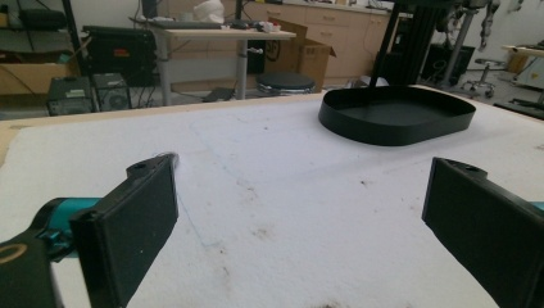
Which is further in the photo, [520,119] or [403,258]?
[520,119]

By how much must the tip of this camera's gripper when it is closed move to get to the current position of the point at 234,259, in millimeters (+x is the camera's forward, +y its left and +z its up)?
(73, 35, -64)

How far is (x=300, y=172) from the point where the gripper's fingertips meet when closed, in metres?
0.179

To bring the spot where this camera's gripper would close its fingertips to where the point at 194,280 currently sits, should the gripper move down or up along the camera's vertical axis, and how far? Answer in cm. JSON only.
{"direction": "down", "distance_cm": 7.0}

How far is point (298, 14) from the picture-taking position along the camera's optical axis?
2616 millimetres

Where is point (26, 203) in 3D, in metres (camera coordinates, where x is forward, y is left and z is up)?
(0.215, 0.191, -0.038)

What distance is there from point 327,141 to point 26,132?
356 mm

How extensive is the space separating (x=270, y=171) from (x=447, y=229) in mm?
210

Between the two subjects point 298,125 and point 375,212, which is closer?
point 375,212

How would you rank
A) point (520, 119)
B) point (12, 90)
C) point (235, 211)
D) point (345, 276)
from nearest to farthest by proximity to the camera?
point (345, 276) → point (235, 211) → point (520, 119) → point (12, 90)

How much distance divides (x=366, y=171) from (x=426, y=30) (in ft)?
5.773

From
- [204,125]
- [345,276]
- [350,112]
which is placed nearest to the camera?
[345,276]

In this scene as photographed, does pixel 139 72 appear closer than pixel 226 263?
No

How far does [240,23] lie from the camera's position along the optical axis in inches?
66.22

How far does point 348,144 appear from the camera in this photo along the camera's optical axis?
0.362m

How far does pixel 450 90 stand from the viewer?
10.763 ft

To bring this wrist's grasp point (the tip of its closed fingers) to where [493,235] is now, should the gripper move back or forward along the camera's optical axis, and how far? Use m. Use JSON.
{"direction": "back", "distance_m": 0.044}

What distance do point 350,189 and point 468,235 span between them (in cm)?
19.6

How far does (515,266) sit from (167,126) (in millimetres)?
361

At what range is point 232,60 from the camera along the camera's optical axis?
6.860 feet

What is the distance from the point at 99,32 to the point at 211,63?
1001mm

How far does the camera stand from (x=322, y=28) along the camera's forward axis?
2.820 meters

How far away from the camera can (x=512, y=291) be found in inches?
2.54

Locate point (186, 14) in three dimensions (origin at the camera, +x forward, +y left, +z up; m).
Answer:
(1.666, 0.515, 0.838)

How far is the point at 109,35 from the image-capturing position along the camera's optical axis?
7.314 feet

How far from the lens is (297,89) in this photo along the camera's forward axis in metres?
1.368

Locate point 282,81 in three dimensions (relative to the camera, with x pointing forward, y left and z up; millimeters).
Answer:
(1416, -54, 368)
